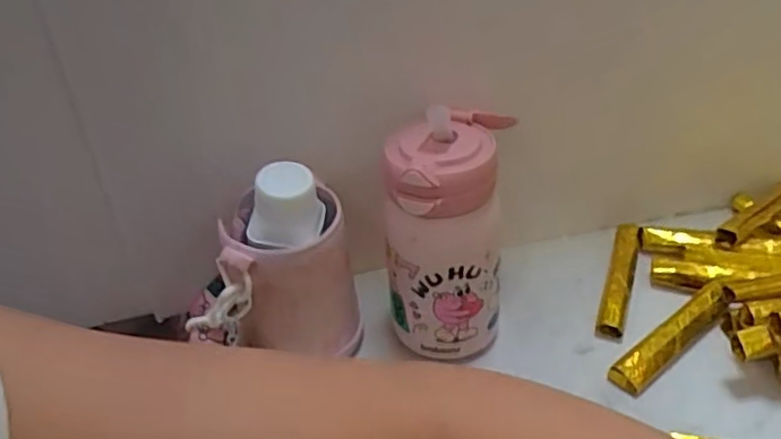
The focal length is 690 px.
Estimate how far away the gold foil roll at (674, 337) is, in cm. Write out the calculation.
Edges: (611, 383), (725, 280)
Real size ≈ 11.6 cm
Size in pixels = √((725 − 611)² + (383 − 280)²) = 154 px
Depth = focal length × real size / size in pixels = 690 × 11.6 / 154 = 52.0 cm
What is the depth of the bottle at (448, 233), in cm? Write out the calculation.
Edges: (452, 109), (431, 359)
Real size ≈ 18.4 cm
Size in pixels = √((452 − 431)² + (359 − 109)²) = 251 px
Depth = focal length × real size / size in pixels = 690 × 18.4 / 251 = 50.6 cm
